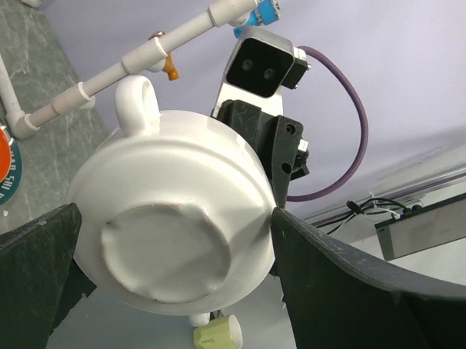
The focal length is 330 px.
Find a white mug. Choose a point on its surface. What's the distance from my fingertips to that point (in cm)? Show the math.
Where the fingertips would meet: pixel (173, 213), depth ≈ 14.9 cm
White mug: pixel (171, 195), depth ≈ 13.8 cm
Forward = object depth - fingertip depth = 13.8 - 14.9 = -1.1 cm
Right of the fingertips ≈ -0.1 cm
Down from the fingertips ≈ -0.9 cm
Distance = √(forward² + right² + down²) = √((-1.1)² + (-0.1)² + (-0.9)²) = 1.4 cm
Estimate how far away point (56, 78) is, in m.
0.800
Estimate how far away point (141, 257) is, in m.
0.152
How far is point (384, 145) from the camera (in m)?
0.827
